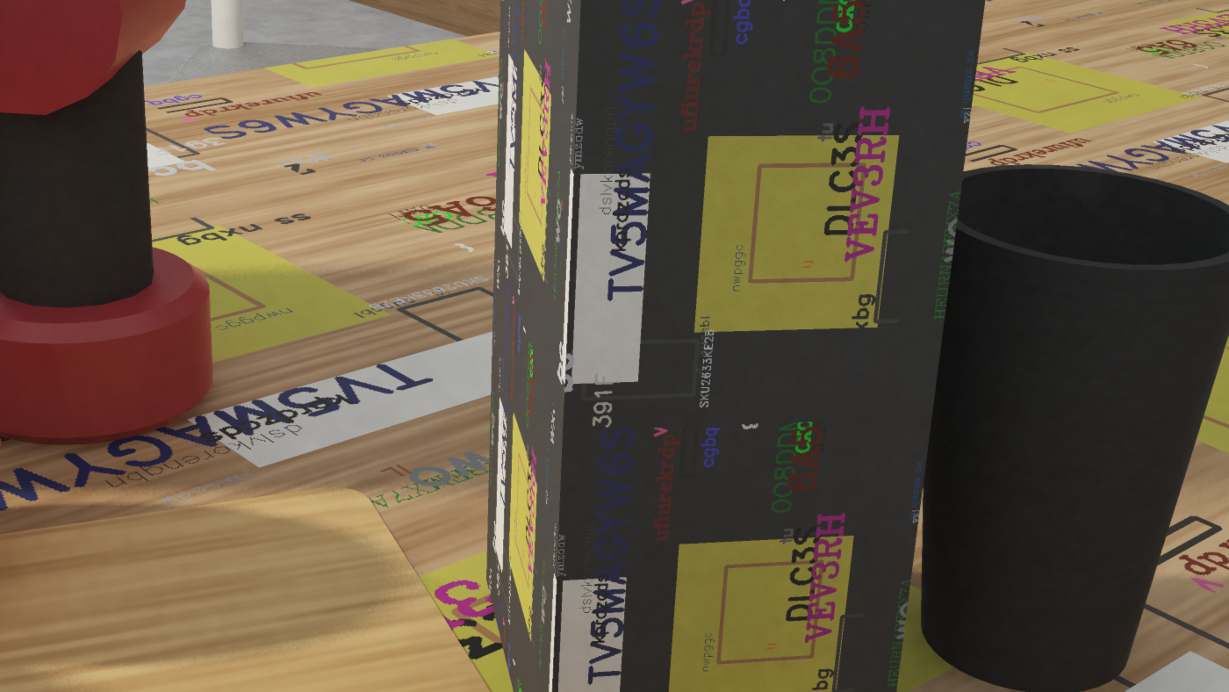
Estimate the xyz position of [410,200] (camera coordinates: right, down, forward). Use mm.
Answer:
(-77, -55, 689)

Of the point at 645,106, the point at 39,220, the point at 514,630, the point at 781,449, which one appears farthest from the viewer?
the point at 39,220

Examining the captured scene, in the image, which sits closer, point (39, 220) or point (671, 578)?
point (671, 578)

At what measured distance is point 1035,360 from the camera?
1.198 feet

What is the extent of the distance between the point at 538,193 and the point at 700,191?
43 millimetres

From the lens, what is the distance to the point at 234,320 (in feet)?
1.879

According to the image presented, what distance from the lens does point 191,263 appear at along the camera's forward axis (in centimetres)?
61.8

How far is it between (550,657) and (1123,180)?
6.78 inches

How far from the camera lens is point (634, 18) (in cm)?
28.9

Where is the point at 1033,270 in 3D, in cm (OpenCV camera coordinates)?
(8.2, -1.5, 35.7)

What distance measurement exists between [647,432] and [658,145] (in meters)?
0.052

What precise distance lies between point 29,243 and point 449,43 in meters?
0.461

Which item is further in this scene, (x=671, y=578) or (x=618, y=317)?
(x=671, y=578)

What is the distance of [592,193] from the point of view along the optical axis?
0.300m

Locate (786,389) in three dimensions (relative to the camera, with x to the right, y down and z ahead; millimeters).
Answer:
(30, 8, 321)

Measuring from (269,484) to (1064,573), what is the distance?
204mm

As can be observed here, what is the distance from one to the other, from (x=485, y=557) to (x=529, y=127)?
0.451ft

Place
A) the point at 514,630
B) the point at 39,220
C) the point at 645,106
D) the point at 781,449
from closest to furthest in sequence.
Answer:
the point at 645,106 → the point at 781,449 → the point at 514,630 → the point at 39,220

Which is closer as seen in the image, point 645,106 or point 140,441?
point 645,106

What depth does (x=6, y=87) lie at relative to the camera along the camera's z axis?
1.486 ft

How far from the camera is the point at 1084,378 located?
36.4cm

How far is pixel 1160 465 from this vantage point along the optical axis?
14.88 inches

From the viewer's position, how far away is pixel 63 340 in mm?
474
